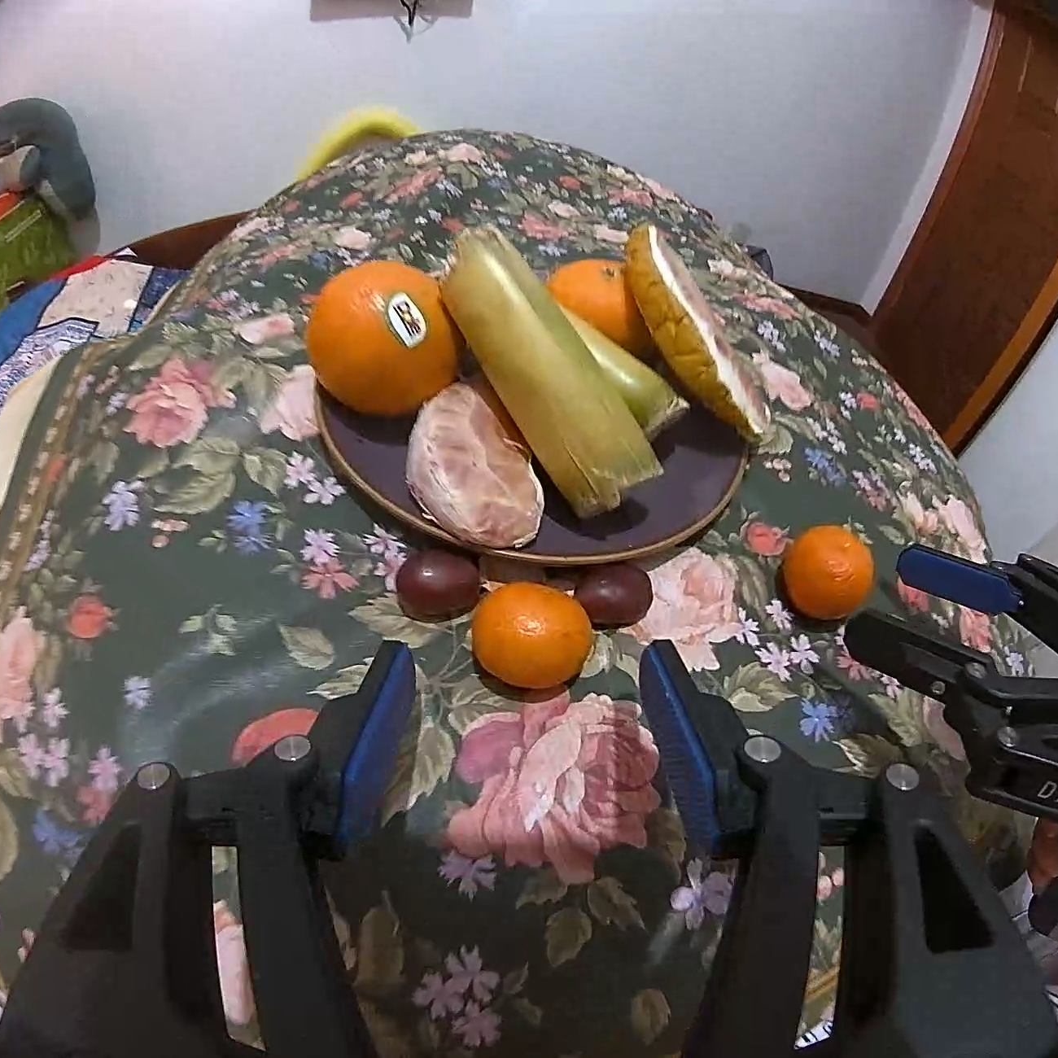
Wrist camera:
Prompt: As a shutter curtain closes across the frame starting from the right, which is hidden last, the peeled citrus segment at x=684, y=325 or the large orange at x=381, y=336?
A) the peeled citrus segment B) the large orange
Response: B) the large orange

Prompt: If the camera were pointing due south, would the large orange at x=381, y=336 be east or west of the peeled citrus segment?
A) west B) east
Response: B) east

